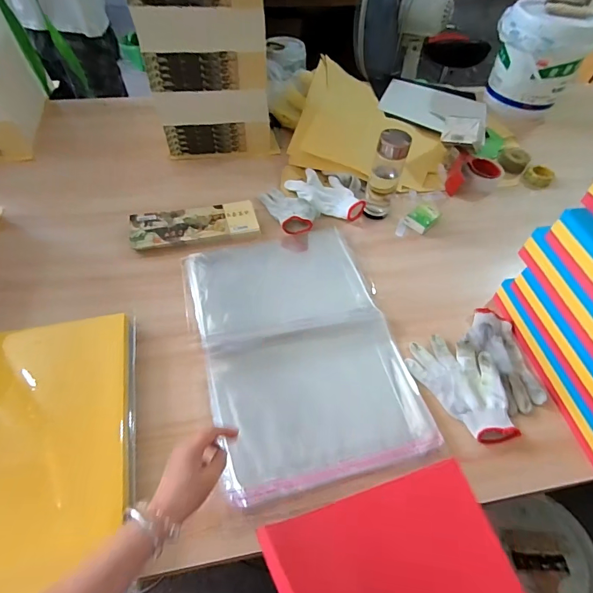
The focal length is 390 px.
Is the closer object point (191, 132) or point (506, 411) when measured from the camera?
point (506, 411)

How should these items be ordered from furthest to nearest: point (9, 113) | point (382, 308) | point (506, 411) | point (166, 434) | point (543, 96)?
point (543, 96)
point (9, 113)
point (382, 308)
point (506, 411)
point (166, 434)

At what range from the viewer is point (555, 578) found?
74.7 cm

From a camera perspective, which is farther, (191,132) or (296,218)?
(191,132)

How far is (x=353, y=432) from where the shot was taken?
0.588m

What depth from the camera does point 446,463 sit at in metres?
0.507

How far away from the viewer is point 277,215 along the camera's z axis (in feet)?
2.816

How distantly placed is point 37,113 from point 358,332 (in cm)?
102.3

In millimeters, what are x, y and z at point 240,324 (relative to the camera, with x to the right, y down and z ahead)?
(-101, 51, 700)

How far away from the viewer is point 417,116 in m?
1.099

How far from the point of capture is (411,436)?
0.582 meters

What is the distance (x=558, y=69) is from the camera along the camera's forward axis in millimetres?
1084

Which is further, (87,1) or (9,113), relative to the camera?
(87,1)

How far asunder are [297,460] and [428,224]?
1.903 ft

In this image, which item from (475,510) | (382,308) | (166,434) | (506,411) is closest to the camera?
(475,510)

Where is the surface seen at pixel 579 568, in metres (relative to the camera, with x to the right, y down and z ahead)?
(0.573, 0.551, 0.783)

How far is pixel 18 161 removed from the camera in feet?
2.976

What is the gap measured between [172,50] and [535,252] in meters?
0.796

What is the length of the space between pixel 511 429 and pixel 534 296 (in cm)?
23.0

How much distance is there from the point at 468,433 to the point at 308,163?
0.694 meters

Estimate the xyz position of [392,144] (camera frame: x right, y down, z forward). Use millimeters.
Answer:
(191, -301, 770)

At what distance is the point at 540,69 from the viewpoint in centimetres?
108.7

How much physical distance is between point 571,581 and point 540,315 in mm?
569
